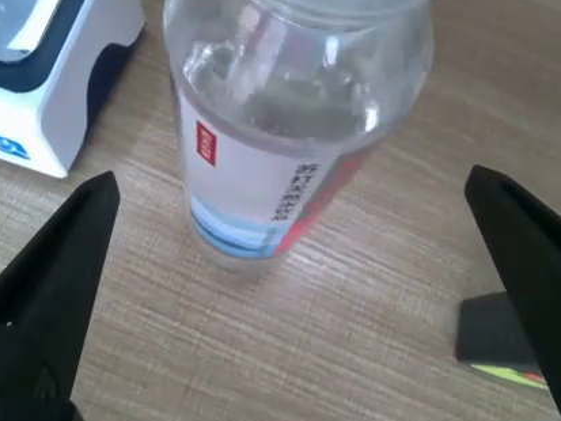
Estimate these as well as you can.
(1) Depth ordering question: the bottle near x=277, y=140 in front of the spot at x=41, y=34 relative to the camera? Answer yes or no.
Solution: yes
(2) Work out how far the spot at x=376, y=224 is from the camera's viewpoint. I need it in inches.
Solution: The camera is 9.9 in from the spot at x=376, y=224.
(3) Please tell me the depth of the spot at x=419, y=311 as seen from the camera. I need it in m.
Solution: Roughly 0.242 m.
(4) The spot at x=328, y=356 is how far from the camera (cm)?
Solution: Roughly 22.7 cm.
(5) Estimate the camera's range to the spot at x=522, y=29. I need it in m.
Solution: Around 0.310 m.
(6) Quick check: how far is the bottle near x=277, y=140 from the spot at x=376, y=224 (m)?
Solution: That's roughly 0.169 m.
